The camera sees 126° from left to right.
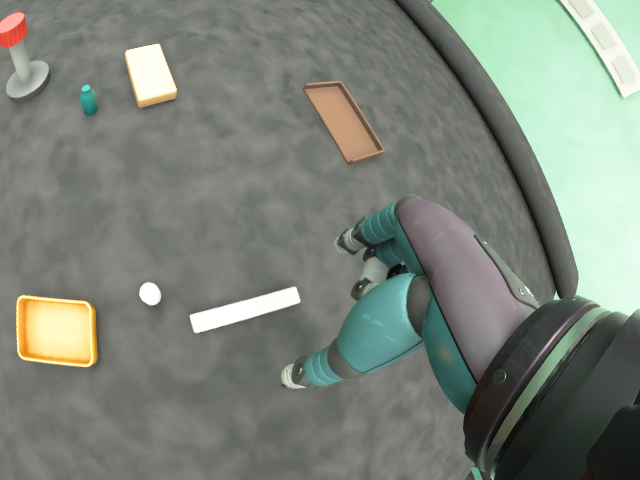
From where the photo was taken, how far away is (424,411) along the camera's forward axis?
1.400 feet

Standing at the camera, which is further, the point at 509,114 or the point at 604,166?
the point at 604,166

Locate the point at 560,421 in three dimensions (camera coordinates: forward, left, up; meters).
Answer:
(0.033, -0.044, -0.033)

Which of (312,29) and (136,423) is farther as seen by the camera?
(312,29)

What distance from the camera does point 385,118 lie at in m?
0.574

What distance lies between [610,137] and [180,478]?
284.5 cm

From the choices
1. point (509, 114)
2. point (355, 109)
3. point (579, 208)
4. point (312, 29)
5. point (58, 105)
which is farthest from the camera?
point (579, 208)

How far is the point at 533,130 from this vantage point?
6.080ft

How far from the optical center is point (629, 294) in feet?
4.940

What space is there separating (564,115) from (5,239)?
287.7cm

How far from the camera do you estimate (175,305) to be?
0.986ft

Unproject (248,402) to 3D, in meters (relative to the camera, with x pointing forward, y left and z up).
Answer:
(0.308, 0.087, -0.197)

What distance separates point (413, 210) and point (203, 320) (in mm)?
271

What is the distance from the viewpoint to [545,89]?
1612 millimetres

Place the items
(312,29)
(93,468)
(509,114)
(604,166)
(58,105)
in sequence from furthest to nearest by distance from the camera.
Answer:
(604,166), (509,114), (312,29), (58,105), (93,468)

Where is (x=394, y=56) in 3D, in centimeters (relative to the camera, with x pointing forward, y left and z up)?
(69.4, -21.1, 52.1)

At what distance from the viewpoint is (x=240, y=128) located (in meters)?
0.401

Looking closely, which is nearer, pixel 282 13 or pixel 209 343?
pixel 209 343

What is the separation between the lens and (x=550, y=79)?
153.7 cm

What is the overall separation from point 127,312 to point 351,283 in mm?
304

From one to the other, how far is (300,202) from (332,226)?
60 mm

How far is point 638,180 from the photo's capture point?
1235mm

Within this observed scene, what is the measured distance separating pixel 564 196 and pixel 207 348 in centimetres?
274.0
